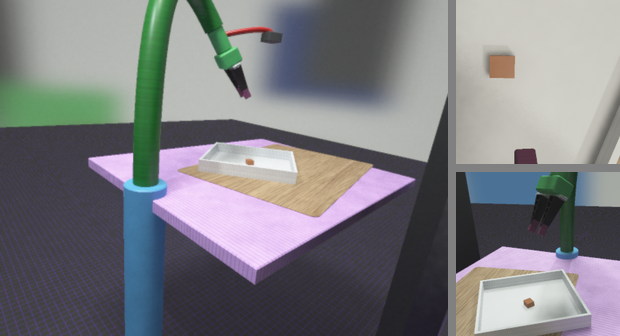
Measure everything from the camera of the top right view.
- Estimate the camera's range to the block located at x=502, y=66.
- 33.1 cm
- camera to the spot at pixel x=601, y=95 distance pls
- 35.7 cm
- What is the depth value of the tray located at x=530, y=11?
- 34.2 cm
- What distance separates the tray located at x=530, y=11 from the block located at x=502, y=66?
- 6.1 cm
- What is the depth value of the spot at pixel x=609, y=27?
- 35.1 cm
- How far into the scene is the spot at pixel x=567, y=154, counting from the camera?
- 35.9 cm
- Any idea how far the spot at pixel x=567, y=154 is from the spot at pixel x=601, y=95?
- 6.6 cm
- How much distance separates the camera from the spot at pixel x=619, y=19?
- 35.1 cm
